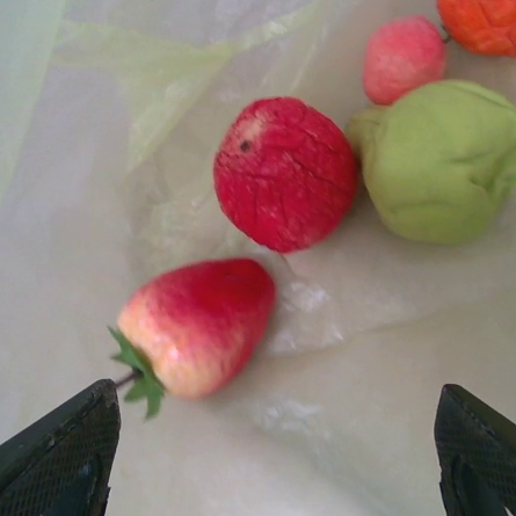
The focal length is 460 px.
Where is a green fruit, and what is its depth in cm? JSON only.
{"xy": [445, 160], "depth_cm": 16.5}
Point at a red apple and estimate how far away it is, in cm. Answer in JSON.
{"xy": [285, 172], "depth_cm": 18.6}
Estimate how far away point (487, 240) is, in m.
0.207
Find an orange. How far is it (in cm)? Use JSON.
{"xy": [503, 9], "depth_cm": 20.0}
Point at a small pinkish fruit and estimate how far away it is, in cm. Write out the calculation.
Pixel: (401, 59)
Edges: (362, 76), (441, 37)
Apparent span = √((441 − 362)² + (76 − 37)²) = 88 px
True span ≈ 4.0 cm
Depth = focal length × true span / apparent span = 460 × 4.0 / 88 = 20.9 cm
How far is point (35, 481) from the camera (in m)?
0.067
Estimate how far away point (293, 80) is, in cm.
28.0
